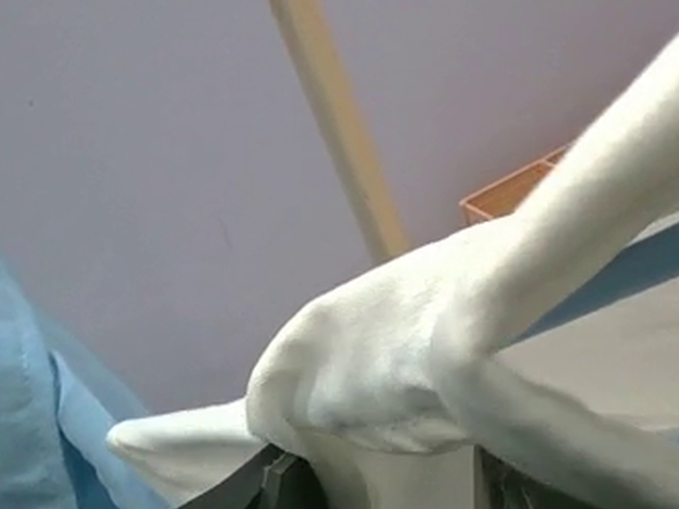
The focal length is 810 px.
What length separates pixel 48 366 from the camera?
0.23 metres

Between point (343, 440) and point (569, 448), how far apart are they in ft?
0.14

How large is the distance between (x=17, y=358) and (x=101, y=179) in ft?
1.23

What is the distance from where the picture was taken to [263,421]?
127 mm

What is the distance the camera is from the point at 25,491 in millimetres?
235

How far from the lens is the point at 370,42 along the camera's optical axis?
2.084 ft

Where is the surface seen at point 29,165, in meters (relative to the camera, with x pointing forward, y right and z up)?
(0.570, -0.204, 0.058)

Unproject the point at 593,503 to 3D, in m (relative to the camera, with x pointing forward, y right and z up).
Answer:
(0.093, 0.031, -0.030)

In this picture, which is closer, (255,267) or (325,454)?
(325,454)

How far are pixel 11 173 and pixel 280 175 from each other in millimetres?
185

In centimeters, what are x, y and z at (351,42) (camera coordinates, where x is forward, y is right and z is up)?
(63.0, 1.1, 15.9)

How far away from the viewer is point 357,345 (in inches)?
4.50

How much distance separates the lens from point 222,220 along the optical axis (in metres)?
0.63

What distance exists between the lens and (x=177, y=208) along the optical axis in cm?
61.5

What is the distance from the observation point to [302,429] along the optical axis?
0.410 ft

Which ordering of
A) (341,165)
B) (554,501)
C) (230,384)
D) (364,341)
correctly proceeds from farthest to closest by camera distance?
(230,384) → (341,165) → (364,341) → (554,501)

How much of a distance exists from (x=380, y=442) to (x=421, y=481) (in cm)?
2.2

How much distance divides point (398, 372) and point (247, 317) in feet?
1.85

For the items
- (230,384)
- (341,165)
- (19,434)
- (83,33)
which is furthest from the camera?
(230,384)

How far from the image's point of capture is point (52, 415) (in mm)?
233

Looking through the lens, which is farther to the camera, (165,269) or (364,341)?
(165,269)

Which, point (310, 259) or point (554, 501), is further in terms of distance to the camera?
point (310, 259)
